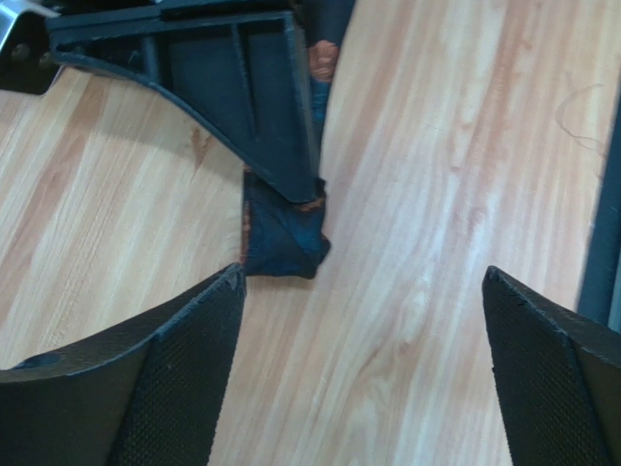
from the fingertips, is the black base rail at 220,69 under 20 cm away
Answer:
Yes
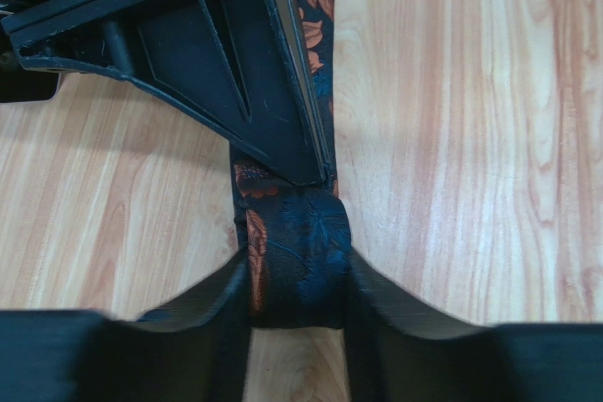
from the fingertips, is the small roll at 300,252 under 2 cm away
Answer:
No
